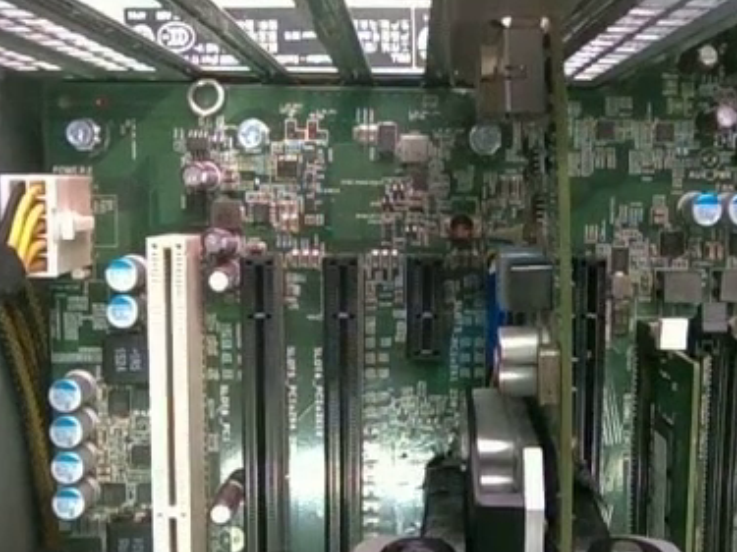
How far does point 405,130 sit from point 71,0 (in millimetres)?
91

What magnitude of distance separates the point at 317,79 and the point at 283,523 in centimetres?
11.3

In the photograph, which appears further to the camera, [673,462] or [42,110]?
[42,110]

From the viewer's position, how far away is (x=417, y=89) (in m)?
0.19

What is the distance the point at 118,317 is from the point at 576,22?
0.426ft

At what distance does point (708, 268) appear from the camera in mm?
193

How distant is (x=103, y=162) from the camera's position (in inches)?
7.84

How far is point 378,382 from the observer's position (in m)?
0.20

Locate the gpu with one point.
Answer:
(559, 260)

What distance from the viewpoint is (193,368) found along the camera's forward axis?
0.20 metres

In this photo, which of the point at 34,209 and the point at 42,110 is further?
the point at 42,110

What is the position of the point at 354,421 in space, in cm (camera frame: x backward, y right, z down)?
(-20.2, -0.3, 3.7)

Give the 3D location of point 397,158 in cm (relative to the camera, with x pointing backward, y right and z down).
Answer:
(-19.5, 0.8, -3.0)

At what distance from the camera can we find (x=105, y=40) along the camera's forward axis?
0.488 feet

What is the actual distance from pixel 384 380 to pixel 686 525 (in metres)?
0.08

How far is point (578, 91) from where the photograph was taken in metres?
0.19

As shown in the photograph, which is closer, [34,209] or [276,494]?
[34,209]

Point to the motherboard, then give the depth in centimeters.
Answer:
(366, 181), 19.6 centimeters

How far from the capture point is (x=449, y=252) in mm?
197
